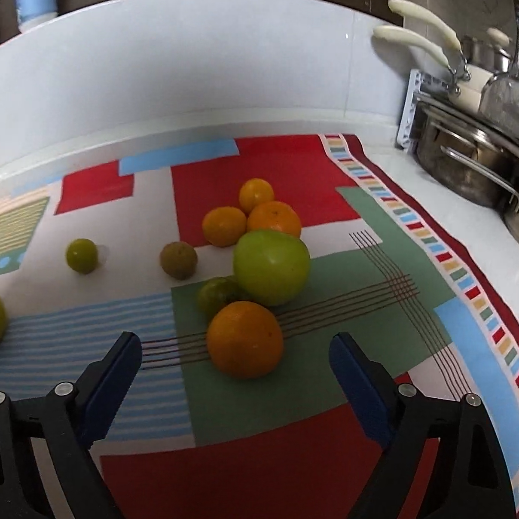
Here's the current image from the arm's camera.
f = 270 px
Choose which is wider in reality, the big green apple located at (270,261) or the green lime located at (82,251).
the big green apple
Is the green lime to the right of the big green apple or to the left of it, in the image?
left
